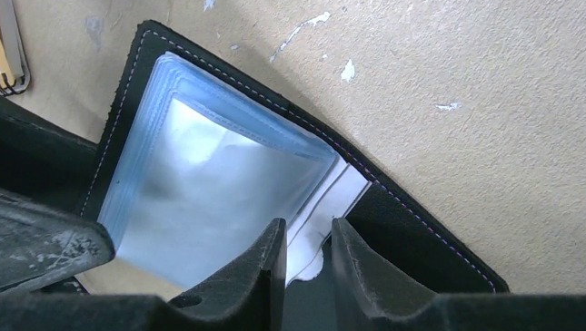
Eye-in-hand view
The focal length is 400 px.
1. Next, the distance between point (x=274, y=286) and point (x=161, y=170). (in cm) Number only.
6.7
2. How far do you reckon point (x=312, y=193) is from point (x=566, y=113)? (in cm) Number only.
8.6
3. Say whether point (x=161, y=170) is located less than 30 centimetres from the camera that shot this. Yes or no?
Yes
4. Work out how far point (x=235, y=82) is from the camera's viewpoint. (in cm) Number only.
14.7
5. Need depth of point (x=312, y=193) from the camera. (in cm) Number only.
15.2
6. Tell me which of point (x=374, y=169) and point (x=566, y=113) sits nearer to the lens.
point (x=566, y=113)
